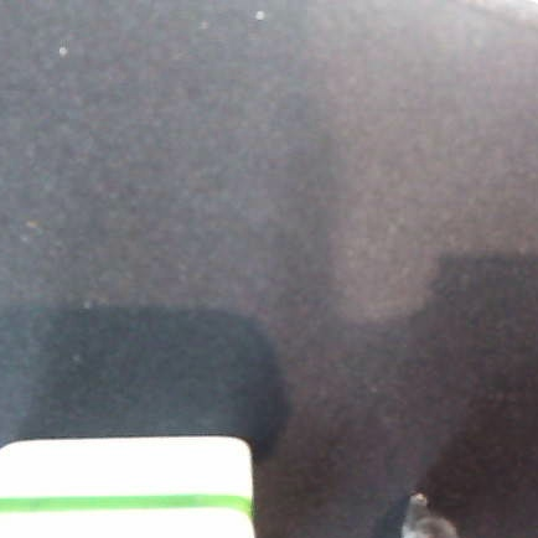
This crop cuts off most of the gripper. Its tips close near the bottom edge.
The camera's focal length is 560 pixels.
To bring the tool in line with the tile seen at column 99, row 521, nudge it left.
